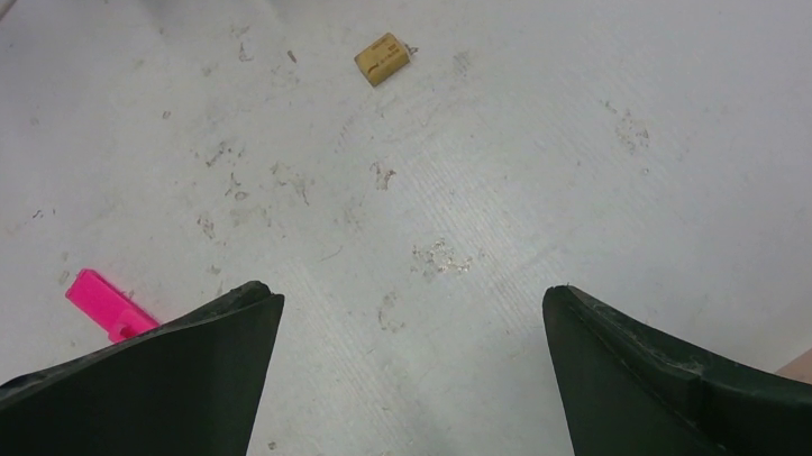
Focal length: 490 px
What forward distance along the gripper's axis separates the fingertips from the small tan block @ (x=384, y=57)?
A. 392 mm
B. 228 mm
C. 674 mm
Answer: B. 228 mm
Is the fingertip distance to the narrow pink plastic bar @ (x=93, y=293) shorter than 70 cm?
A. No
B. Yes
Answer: B. Yes
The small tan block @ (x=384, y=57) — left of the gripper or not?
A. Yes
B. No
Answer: A. Yes
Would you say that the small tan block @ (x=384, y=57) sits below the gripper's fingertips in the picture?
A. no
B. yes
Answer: A. no
